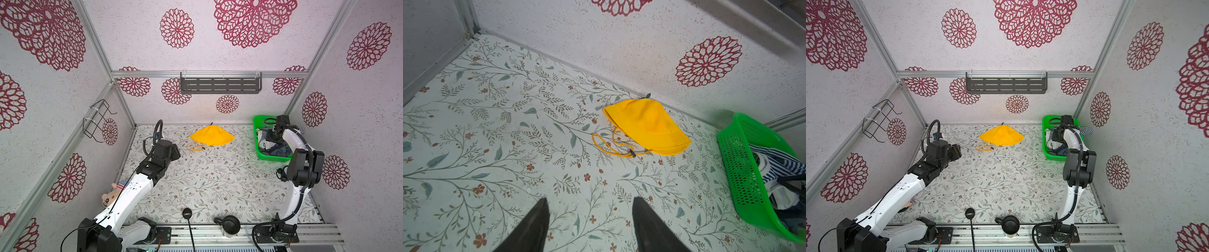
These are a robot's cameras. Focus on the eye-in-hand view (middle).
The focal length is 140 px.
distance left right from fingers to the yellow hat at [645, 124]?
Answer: 166 mm right.
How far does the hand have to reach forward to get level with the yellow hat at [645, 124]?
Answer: Approximately 333 mm.
